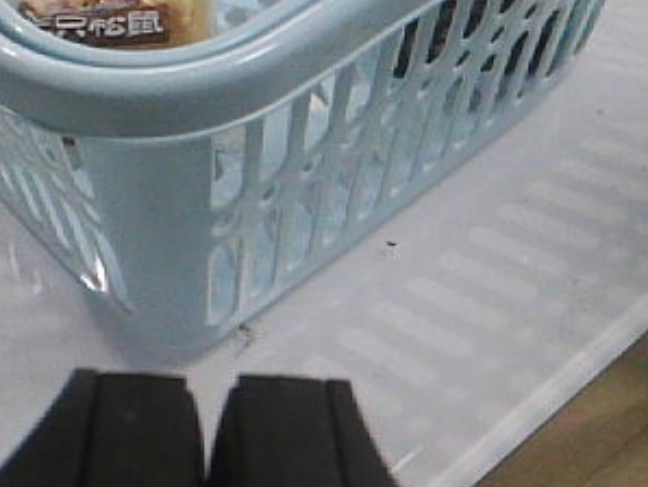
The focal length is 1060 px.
Of the point at column 44, row 483 and the point at column 292, row 357, the one farther from the camera is the point at column 292, row 357.
The point at column 440, row 322 sits 0.438m from the camera.
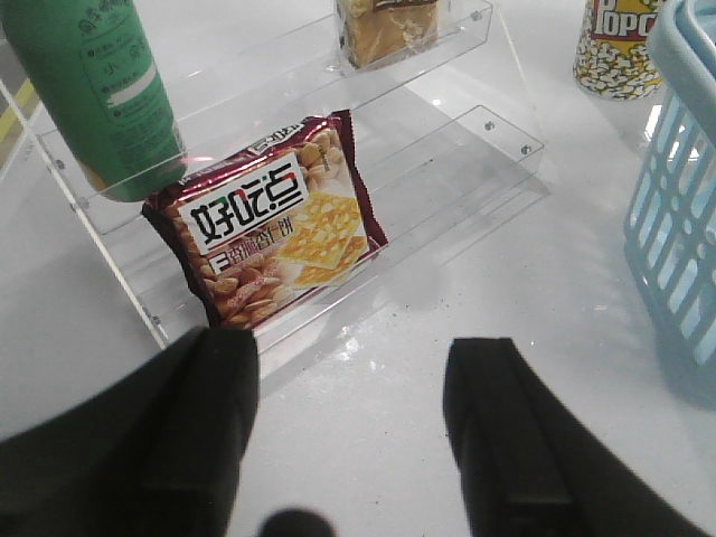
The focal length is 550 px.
Of the point at column 455, row 319 and the point at column 481, row 460, the one farther from the camera is the point at column 455, row 319.
The point at column 43, row 82 sits 0.291m from the camera.
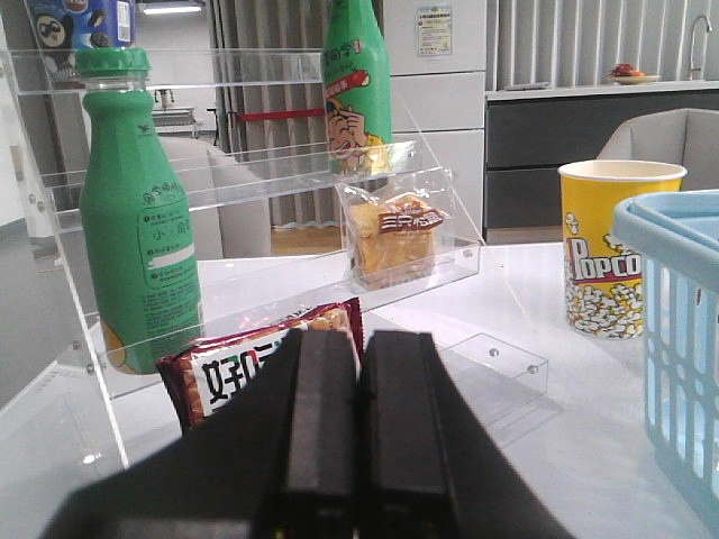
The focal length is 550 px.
Of the point at column 89, row 224 and the point at column 448, row 281, the one farther from the camera is the point at column 448, row 281.
The point at column 292, row 280 sits 0.834m from the camera.
